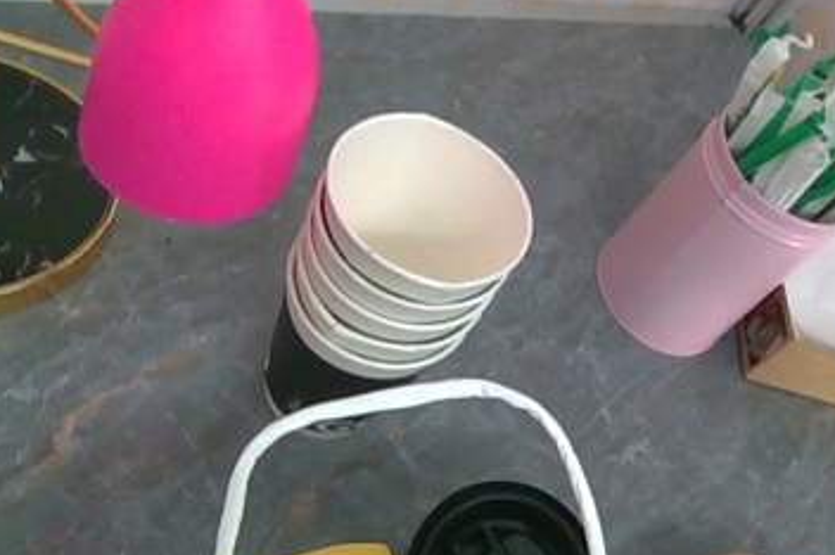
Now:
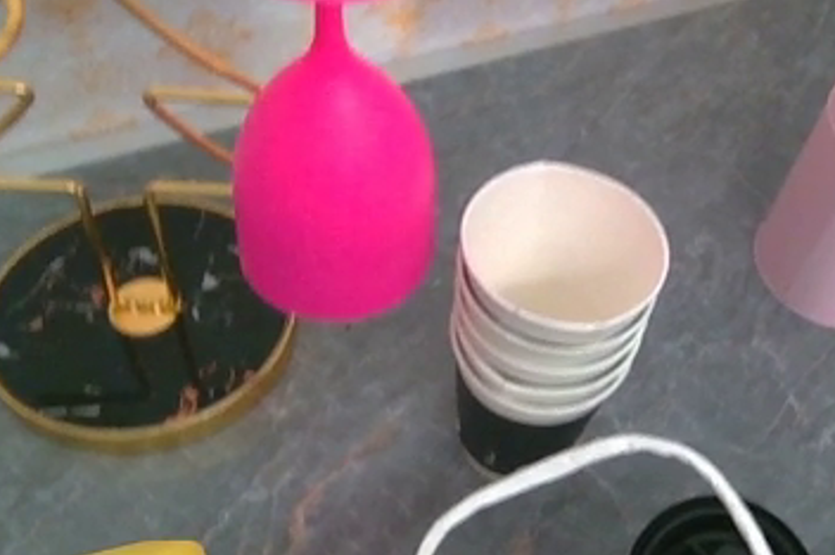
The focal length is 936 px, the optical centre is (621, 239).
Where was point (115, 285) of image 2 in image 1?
out of view
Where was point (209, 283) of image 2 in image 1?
[24, 157]
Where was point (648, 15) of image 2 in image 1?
[545, 13]
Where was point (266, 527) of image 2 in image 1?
[27, 430]
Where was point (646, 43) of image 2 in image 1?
[537, 39]
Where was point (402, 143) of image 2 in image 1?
[292, 52]
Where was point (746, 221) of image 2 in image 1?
[596, 232]
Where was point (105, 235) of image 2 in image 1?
out of view
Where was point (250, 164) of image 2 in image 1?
[122, 30]
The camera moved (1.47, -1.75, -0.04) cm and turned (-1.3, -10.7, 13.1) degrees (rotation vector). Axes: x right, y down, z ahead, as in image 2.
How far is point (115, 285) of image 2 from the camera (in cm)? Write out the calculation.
Same point in image 1: out of view, so can't triangulate
Estimated depth ≈ 50.4 cm
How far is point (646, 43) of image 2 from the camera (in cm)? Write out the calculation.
Same point in image 1: (537, 39)
Lens distortion: small
Corrected for the turn = (537, 39) rotated by (1.3, 10.7, -13.1) degrees = (665, 22)
Shift in y = 22 - 43 = -21 px
Pixels from centre = 22 - 239 = -217 px
Depth = (focal length × move down - pixels from centre × move ahead) / shift = (936 × (-1.75) - (-217) × (-0.04)) / (-21) = (-1638 - 8.68) / (-21) = -1646.68 / (-21) = 78.4 cm
